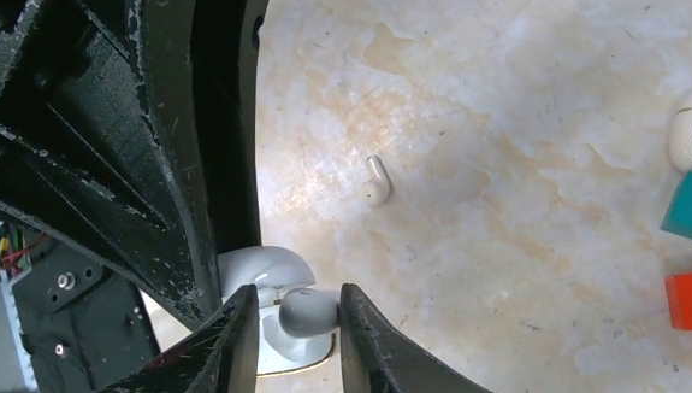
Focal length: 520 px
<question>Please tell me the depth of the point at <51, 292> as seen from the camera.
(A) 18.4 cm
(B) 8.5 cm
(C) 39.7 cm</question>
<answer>(C) 39.7 cm</answer>
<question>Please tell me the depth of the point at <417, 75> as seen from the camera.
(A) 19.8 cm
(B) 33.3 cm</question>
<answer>(B) 33.3 cm</answer>
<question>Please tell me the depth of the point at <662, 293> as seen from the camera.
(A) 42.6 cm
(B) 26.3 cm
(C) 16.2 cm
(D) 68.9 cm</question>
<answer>(B) 26.3 cm</answer>
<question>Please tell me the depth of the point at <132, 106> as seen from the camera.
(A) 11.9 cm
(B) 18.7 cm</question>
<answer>(A) 11.9 cm</answer>
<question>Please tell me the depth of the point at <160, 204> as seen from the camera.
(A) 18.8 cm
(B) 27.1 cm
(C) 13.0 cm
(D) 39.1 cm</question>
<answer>(C) 13.0 cm</answer>
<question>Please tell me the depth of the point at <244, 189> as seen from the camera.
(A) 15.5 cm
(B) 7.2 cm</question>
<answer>(A) 15.5 cm</answer>
